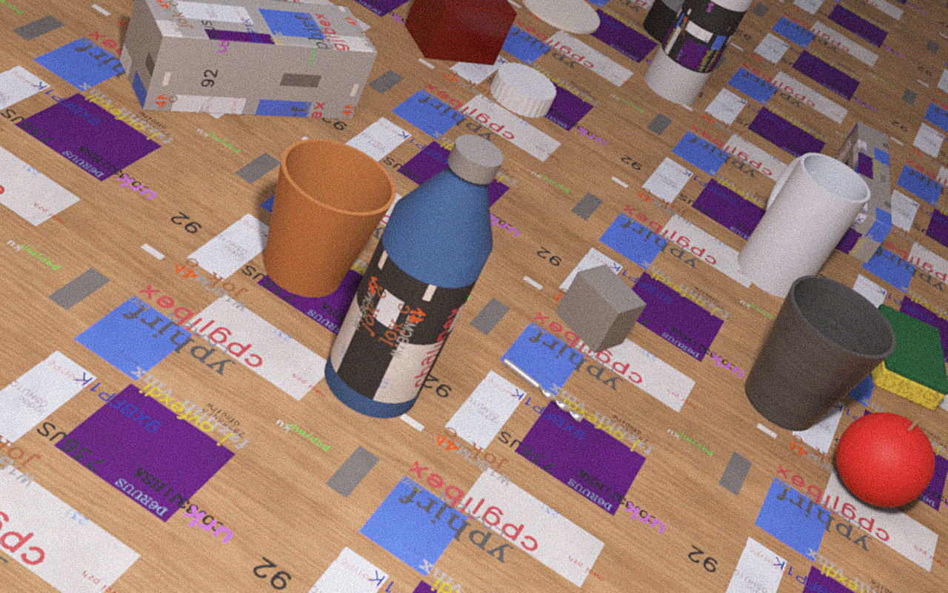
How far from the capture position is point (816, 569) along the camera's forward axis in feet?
3.03

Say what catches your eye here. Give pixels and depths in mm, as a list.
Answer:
- cap (523, 90): 1239 mm

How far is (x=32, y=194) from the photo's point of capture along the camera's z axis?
906mm

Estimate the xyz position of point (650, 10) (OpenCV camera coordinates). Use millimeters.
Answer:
(198, -321, 1495)

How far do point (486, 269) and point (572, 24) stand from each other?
0.48 m

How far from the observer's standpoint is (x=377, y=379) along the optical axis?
84.9 cm

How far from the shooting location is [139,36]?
1.02 meters

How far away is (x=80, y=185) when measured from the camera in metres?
0.93

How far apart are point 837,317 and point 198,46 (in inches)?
21.03

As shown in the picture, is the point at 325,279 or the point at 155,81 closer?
the point at 325,279

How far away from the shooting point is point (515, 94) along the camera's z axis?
1.23 m

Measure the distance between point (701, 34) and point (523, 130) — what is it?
242 millimetres

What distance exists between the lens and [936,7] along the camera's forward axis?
6.420ft

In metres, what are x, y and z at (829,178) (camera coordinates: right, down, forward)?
(0.311, -0.104, 1.171)

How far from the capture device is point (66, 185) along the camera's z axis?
0.93 m

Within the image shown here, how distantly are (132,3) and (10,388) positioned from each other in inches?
18.52

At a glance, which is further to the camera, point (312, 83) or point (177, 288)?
point (312, 83)

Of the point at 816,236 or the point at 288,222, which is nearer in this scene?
the point at 288,222
